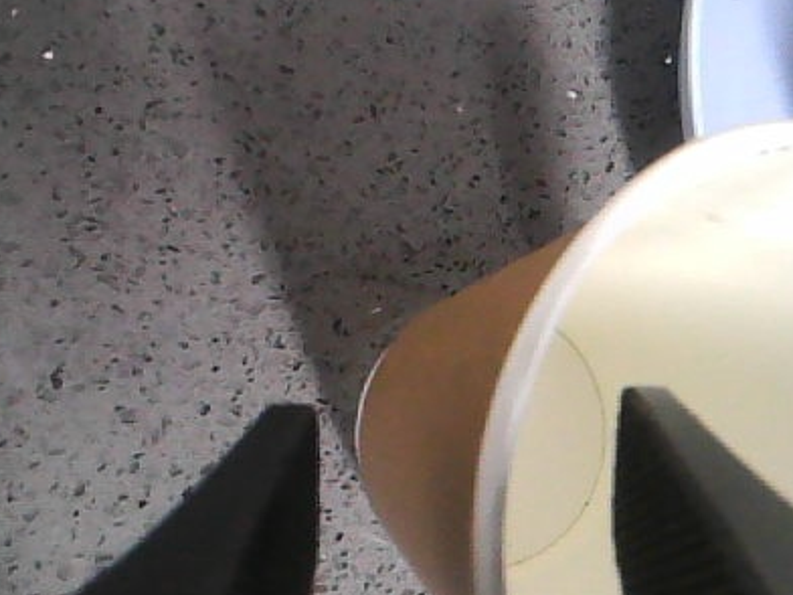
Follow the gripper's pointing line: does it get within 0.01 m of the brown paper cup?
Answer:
Nope.
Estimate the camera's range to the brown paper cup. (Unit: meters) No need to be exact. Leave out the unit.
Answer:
0.16
